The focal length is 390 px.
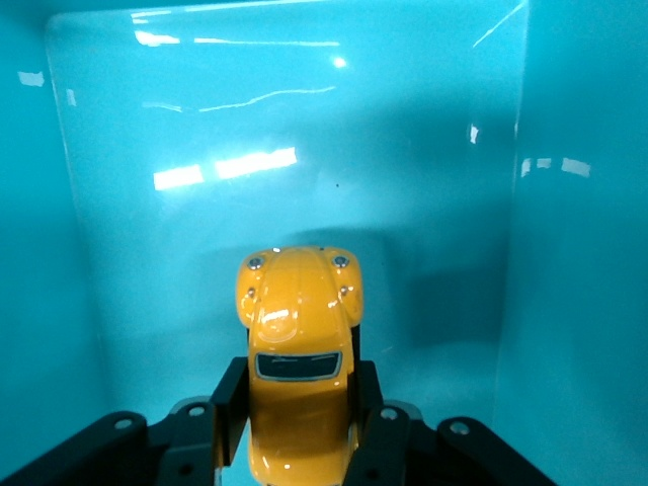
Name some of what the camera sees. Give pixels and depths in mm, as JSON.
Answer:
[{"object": "turquoise bin", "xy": [567, 263], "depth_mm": 169}, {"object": "yellow beetle car", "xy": [297, 349], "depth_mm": 138}]

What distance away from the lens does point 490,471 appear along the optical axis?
0.302 ft

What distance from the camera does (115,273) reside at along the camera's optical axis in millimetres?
208

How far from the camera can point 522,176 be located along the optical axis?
7.39 inches

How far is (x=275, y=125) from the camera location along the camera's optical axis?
7.37 inches

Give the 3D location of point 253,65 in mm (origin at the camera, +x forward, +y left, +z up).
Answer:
(181, 34, 85)

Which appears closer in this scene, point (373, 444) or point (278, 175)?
point (373, 444)

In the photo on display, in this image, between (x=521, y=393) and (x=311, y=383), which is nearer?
(x=311, y=383)

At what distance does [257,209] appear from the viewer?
19.7 centimetres

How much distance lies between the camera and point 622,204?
0.460ft

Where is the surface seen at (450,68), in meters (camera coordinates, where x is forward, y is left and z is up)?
(0.176, -0.056, 0.081)

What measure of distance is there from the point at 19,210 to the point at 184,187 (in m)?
0.069

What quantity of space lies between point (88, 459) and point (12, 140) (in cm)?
14.0

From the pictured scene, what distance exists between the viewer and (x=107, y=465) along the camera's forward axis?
9.7 cm

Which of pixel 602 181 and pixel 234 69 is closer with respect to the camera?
pixel 602 181

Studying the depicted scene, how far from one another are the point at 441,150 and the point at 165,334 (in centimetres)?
17.5

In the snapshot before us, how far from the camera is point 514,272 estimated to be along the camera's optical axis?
0.649 feet

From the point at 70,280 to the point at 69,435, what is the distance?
76mm
